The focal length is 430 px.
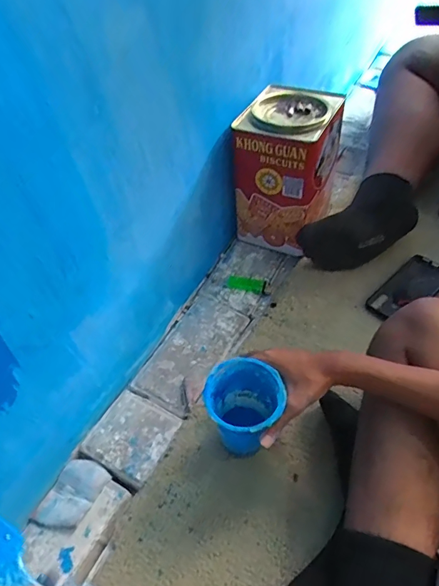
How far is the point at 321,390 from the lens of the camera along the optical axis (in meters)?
0.49

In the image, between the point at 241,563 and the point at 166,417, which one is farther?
the point at 166,417

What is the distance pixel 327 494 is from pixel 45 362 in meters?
0.39

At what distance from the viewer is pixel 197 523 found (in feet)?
1.75

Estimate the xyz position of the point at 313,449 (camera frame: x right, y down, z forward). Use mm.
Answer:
(127, 211, 579)

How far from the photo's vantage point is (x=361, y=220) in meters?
0.84

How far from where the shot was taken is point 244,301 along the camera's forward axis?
2.579ft

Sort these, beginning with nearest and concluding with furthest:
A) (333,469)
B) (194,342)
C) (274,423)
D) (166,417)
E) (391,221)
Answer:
(274,423)
(333,469)
(166,417)
(194,342)
(391,221)

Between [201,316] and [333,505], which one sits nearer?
[333,505]

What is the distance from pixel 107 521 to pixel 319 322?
0.44 meters

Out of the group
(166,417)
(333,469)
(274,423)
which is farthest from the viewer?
(166,417)

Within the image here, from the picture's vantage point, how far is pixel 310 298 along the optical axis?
760mm

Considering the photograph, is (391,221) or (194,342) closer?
(194,342)

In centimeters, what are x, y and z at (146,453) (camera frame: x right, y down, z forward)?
(-10.2, 22.5, 60.2)

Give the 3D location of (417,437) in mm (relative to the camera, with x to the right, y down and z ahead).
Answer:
(215, 157, 466)

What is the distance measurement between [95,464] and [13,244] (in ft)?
1.12

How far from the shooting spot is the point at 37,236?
45.0cm

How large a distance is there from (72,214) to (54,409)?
0.832ft

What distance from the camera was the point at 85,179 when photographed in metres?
0.49

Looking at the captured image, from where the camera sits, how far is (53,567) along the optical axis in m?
0.53

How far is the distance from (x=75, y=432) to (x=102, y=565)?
178 mm

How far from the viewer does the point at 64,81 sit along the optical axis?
0.42 m

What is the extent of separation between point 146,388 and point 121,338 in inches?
3.71
